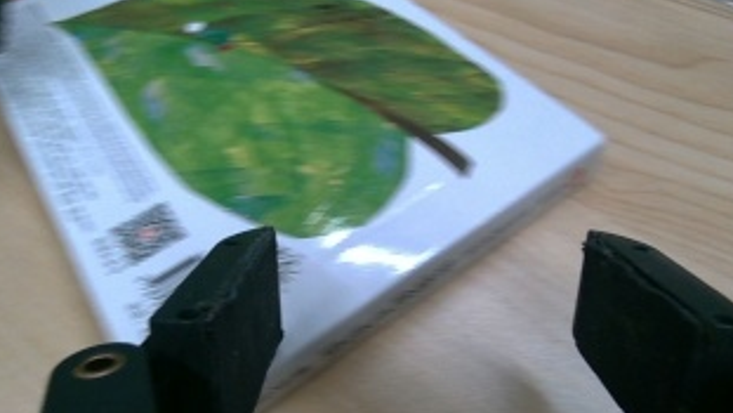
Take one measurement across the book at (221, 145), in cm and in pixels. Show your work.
Physical size ≈ 13.0 cm
Opposite edges: (70, 253), (418, 6)
Size in pixels = √((418 − 70)² + (253 − 6)²) = 427 px
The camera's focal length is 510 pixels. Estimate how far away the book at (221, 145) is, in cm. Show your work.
Depth = focal length × physical size ÷ size in pixels = 510 × 13.0 ÷ 427 = 15.5 cm
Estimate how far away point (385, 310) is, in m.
0.122
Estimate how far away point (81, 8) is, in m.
0.183
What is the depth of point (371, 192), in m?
0.129
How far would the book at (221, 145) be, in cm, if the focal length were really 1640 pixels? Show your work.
Depth = focal length × physical size ÷ size in pixels = 1640 × 13.0 ÷ 427 = 49.9 cm
